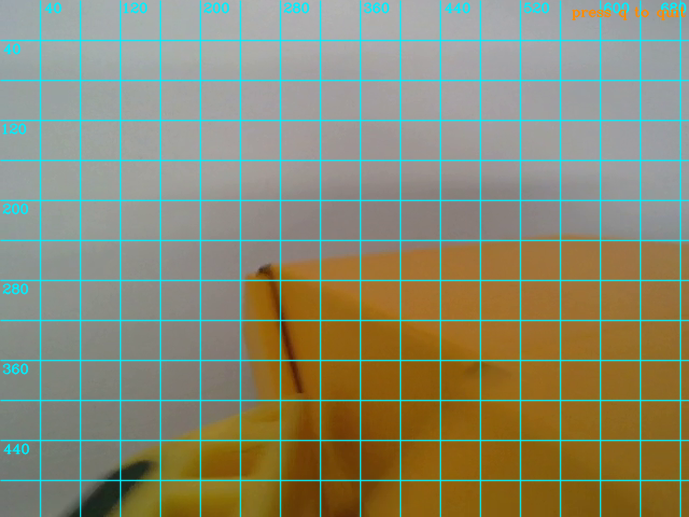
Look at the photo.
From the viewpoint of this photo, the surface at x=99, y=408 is 15.5 cm away.
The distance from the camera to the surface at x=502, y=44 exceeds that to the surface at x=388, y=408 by 20.8 cm.
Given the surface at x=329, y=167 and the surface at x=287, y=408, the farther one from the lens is the surface at x=329, y=167.
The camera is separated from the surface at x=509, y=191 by 24.3 cm.
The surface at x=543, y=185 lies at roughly 25.2 cm from the camera.
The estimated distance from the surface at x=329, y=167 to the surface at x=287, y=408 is 15.5 cm.
